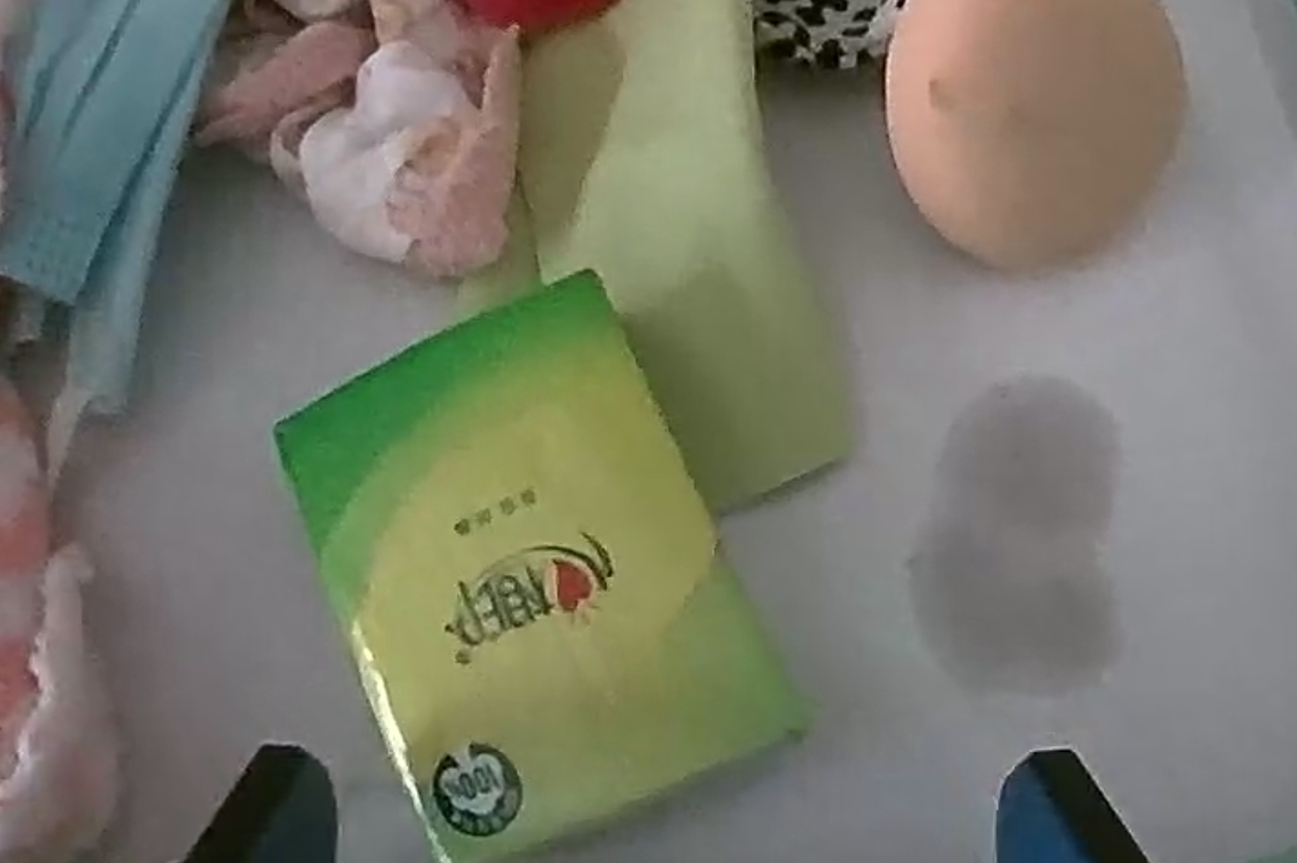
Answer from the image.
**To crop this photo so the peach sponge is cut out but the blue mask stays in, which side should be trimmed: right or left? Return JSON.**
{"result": "right"}

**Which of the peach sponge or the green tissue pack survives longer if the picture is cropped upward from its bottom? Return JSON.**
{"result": "the peach sponge"}

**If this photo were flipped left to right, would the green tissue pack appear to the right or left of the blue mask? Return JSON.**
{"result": "left"}

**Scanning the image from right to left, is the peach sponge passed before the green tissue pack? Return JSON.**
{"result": "yes"}

